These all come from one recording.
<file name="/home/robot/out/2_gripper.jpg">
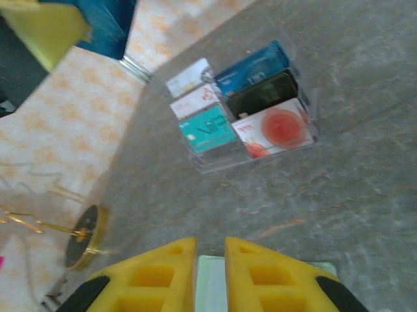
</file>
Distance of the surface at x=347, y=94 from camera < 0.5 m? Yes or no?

yes

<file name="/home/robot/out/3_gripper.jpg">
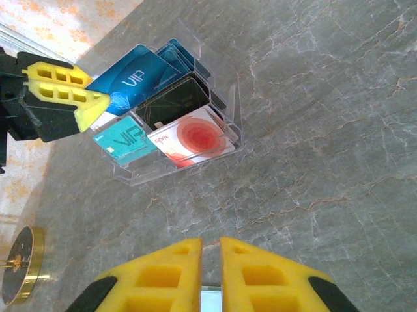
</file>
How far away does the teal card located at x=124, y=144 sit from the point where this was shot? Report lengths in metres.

0.331

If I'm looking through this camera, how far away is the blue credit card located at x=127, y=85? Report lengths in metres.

0.231

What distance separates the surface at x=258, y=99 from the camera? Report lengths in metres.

0.273

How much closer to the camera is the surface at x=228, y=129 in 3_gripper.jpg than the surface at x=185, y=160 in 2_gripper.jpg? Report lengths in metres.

0.213

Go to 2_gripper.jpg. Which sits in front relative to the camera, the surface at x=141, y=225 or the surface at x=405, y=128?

surface at x=405, y=128

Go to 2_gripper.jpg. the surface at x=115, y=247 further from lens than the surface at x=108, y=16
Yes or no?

yes

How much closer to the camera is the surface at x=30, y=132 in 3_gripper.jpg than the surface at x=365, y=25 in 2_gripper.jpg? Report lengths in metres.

0.101

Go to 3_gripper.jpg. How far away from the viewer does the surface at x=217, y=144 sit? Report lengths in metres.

0.269

